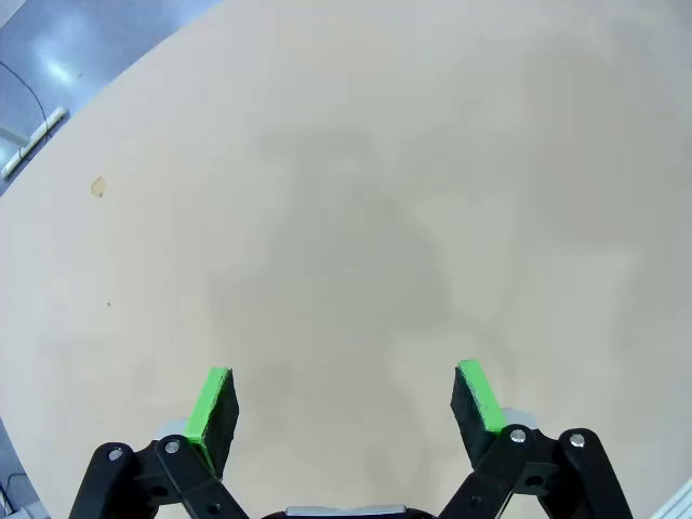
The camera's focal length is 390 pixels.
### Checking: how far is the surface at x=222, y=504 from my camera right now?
Approximately 0.079 meters.

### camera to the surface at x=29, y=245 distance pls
Approximately 0.297 meters.

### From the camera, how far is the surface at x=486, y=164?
Approximately 0.255 meters.

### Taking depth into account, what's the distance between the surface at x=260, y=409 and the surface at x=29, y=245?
Approximately 0.281 meters.

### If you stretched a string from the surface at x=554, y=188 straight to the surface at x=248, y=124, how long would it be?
Approximately 0.230 meters.

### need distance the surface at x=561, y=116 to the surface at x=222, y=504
Approximately 0.312 meters.

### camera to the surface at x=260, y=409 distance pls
Approximately 0.254 meters.

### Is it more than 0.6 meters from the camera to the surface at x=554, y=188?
No.

